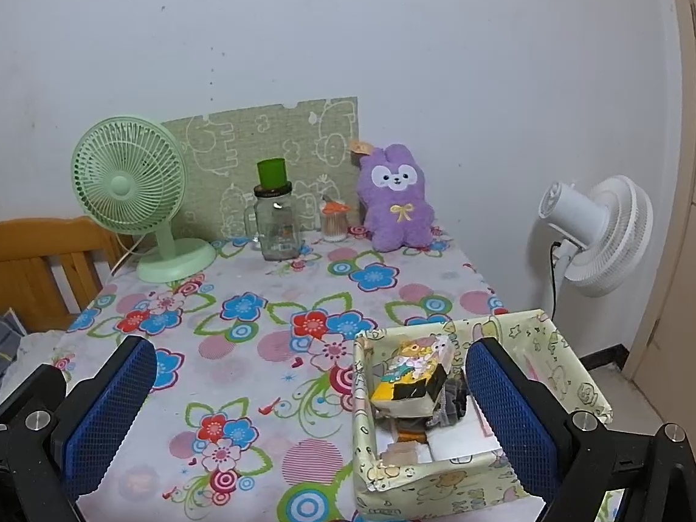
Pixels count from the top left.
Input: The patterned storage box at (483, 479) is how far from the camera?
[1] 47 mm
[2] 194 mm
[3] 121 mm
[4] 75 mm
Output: [2] 194 mm
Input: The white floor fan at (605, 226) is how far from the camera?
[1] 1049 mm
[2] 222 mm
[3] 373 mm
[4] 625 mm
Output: [4] 625 mm
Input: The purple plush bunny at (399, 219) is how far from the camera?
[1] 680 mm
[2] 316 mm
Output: [1] 680 mm
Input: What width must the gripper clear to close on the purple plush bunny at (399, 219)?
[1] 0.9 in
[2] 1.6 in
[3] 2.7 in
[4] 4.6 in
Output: [4] 4.6 in
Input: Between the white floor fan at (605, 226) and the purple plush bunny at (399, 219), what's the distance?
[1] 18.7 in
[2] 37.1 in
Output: [1] 18.7 in
